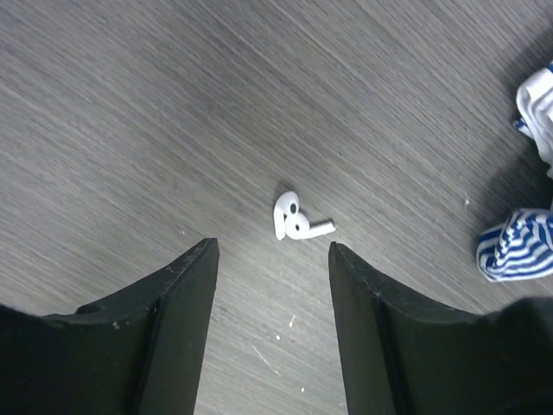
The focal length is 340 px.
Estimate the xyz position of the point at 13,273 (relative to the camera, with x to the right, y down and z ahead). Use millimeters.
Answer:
(-170, 42, 216)

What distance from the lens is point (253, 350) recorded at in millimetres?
249

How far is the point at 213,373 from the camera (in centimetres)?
25.4

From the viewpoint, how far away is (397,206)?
21.9 cm

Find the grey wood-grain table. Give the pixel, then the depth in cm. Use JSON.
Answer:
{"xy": [130, 104], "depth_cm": 18.7}

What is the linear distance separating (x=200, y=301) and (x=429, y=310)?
74 mm

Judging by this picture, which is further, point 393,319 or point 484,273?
point 484,273

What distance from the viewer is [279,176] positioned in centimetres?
20.7

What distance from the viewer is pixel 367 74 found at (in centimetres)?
19.1

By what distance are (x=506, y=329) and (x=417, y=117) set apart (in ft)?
0.60

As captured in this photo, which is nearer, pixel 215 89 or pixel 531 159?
pixel 215 89

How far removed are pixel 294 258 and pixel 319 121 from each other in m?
0.09

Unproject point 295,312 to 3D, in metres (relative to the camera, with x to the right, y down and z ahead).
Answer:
(0.013, 0.073, 0.241)

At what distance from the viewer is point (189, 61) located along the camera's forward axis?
182 millimetres

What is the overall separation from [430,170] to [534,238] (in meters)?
0.07

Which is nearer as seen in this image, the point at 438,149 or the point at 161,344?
the point at 161,344

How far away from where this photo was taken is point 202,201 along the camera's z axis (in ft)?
0.69

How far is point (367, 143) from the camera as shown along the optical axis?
0.669ft
